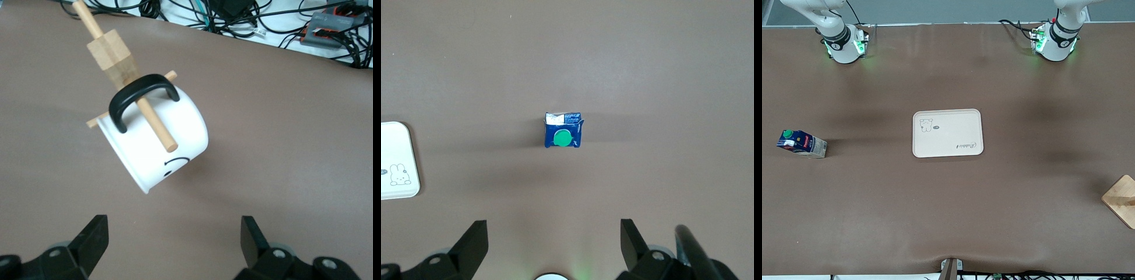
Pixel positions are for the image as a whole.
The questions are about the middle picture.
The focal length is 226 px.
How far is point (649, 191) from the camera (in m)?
0.662
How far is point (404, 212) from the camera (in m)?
0.671
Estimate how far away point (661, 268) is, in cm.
9.8
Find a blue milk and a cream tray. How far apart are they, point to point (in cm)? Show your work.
Blue milk: at (563, 131), depth ≈ 41.9 cm
Cream tray: at (399, 161), depth ≈ 63.5 cm
Difference across the image ≈ 47.8 cm
Depth difference = 63.5 - 41.9 = 21.6 cm
Straight-line distance = sqrt(difference across the image^2 + depth difference^2) = sqrt(47.8^2 + 21.6^2) = 52.5 cm
